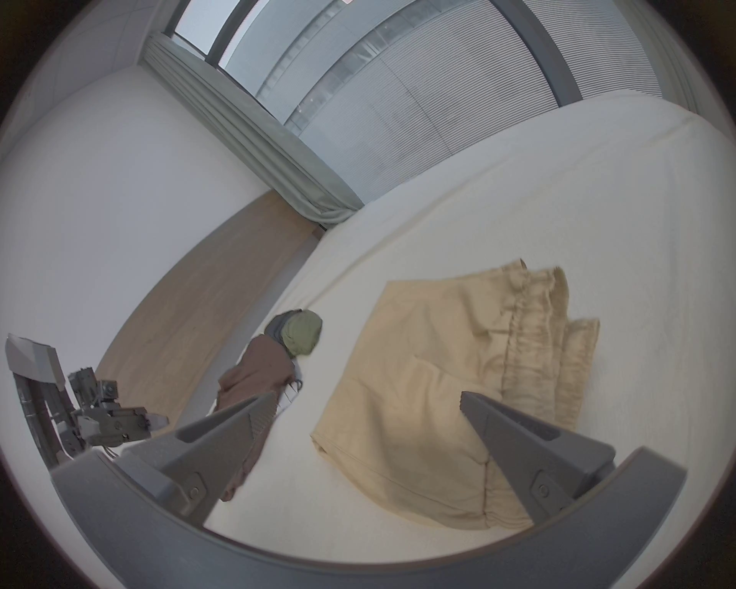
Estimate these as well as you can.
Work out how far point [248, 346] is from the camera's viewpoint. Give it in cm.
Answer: 49.7 centimeters
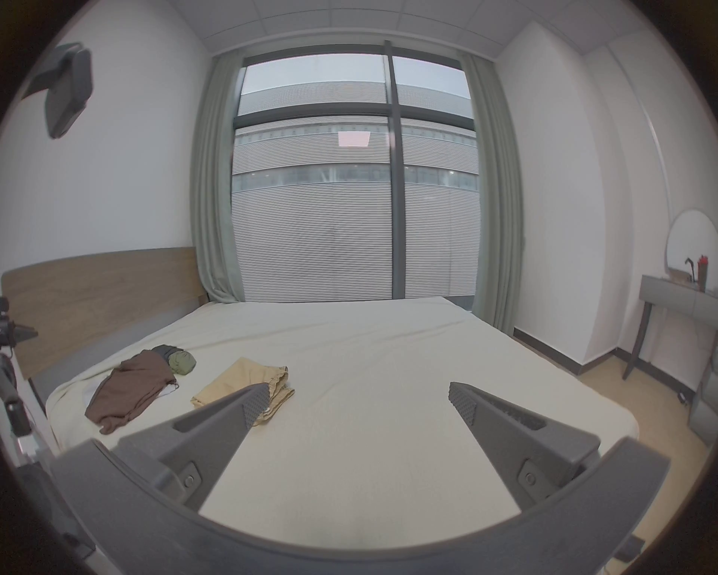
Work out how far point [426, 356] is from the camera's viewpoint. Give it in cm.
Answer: 69.6 centimeters
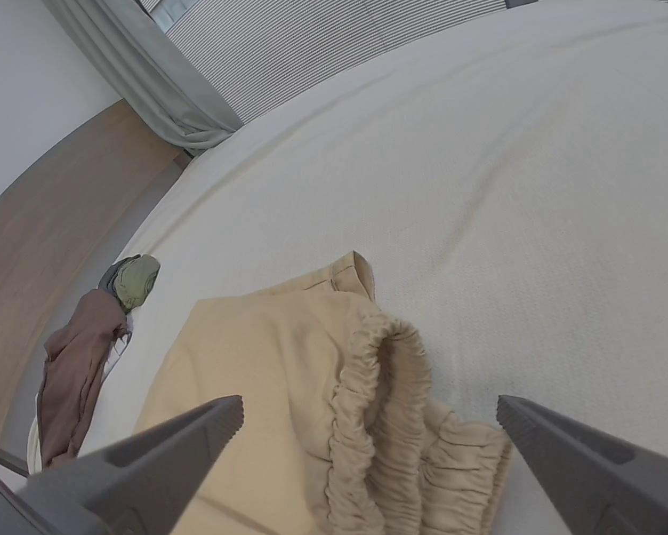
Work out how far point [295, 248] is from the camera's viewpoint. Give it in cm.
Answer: 27.2 centimeters
